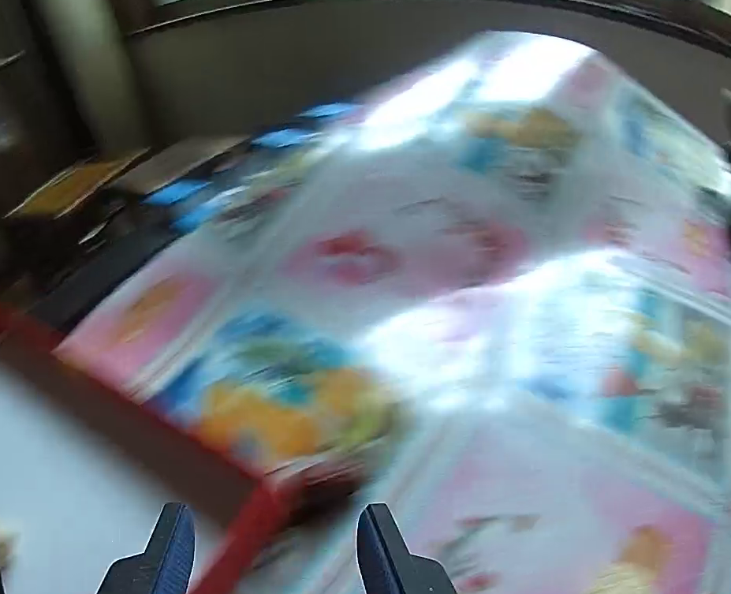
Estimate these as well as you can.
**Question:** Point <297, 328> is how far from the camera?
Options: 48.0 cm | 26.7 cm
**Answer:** 26.7 cm

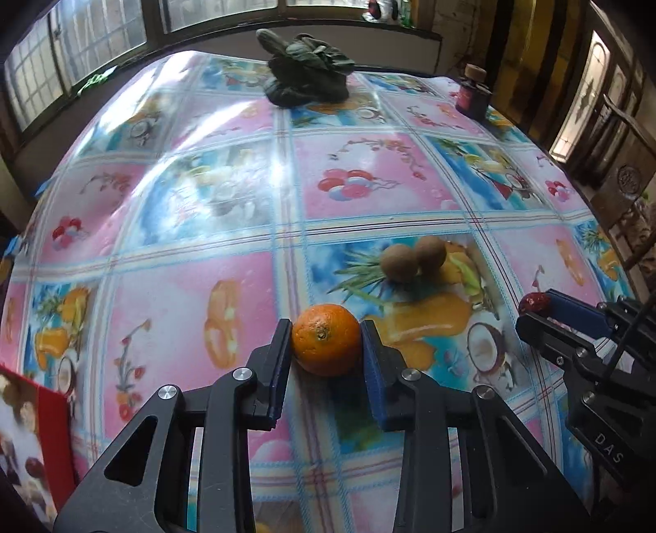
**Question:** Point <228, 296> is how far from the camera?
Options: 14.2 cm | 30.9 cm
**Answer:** 14.2 cm

